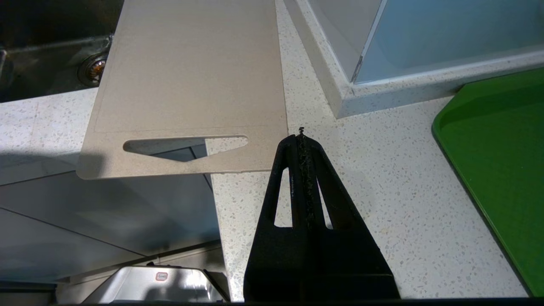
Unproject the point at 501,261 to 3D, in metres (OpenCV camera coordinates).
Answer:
(0.238, 0.110, 0.282)

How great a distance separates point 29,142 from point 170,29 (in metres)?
0.25

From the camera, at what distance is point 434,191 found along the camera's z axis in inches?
12.55

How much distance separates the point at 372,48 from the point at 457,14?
87 mm

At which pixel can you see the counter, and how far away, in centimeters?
(382, 204), 31.1 centimeters

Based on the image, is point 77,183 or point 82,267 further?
point 82,267

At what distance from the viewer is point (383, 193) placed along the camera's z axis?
318mm

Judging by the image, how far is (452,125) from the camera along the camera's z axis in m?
0.36

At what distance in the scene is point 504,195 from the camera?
12.48 inches

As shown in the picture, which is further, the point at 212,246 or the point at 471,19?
the point at 212,246

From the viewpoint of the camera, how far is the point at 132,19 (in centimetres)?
44.1

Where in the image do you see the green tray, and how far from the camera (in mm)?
[501,161], 340 mm

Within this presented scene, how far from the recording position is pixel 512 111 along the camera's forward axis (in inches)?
14.86

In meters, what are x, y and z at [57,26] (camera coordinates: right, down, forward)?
(-0.537, -0.324, 0.680)

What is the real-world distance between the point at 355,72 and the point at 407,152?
122mm

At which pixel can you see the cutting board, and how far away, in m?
[191,76], 0.390 m

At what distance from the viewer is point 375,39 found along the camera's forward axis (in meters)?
0.28

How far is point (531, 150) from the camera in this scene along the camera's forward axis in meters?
0.35

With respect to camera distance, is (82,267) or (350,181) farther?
(82,267)

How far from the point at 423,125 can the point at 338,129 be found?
0.12m
